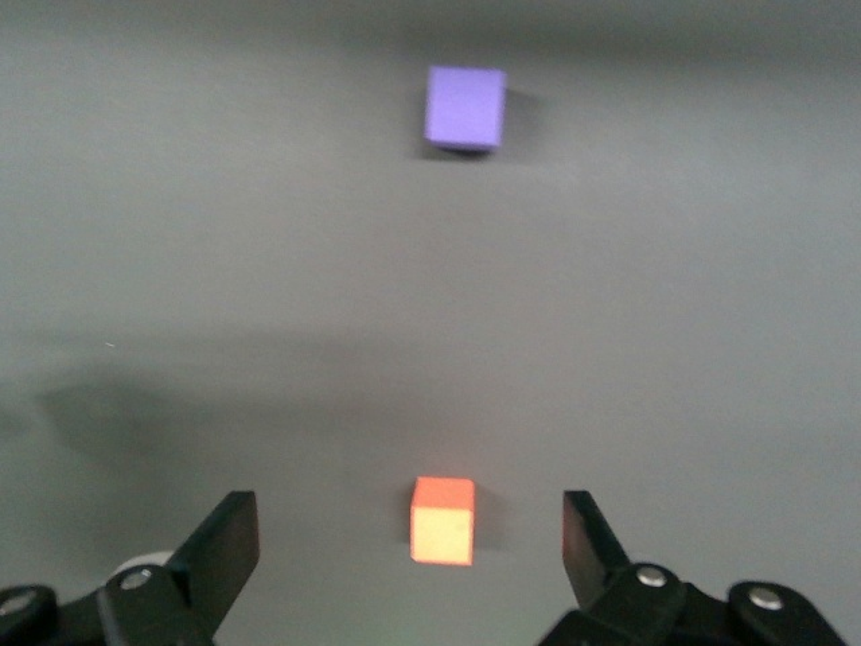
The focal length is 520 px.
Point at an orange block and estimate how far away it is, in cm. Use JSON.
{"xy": [444, 520], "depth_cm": 53.4}
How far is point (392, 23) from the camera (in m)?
0.486
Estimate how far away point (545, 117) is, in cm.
49.5
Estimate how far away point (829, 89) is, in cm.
47.1
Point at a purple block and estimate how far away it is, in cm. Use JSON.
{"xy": [463, 106], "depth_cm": 44.5}
